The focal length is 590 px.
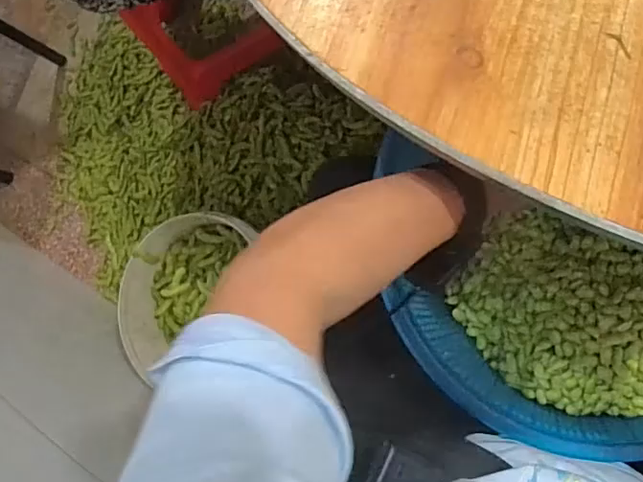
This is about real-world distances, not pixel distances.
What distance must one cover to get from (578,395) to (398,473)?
201mm

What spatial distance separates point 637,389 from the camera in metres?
0.456

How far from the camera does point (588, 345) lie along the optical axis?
47.1 cm

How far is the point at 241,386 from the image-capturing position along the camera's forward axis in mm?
236

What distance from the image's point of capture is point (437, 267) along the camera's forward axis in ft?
1.434

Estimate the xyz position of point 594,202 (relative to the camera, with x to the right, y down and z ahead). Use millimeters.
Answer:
(159, -25, 320)

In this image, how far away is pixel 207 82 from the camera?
120.2cm

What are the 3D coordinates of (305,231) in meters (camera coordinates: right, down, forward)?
(-0.009, -0.005, 0.331)

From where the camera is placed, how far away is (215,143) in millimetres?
1184

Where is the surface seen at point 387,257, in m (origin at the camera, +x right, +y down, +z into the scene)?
(0.040, 0.010, 0.355)

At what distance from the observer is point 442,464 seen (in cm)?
39.0

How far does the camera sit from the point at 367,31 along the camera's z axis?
384 mm

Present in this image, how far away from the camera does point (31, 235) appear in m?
1.471
